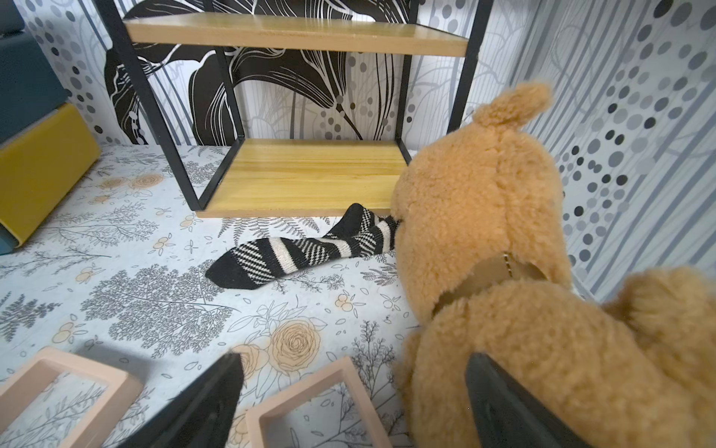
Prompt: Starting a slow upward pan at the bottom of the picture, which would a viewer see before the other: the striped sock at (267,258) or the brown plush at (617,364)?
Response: the brown plush

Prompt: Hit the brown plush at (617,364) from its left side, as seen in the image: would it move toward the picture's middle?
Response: no

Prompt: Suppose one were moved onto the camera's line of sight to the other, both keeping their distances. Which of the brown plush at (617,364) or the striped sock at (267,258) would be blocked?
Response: the striped sock

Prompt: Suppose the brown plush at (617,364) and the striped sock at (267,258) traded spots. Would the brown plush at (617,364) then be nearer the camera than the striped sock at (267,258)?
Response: no

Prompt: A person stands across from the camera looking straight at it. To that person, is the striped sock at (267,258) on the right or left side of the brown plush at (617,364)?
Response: right

